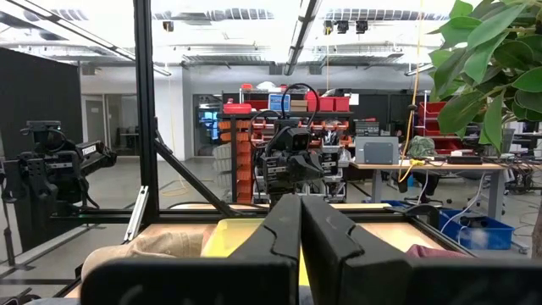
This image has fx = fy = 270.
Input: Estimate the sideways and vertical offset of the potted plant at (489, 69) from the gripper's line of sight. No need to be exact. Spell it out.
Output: Right nineteen centimetres and up four centimetres.
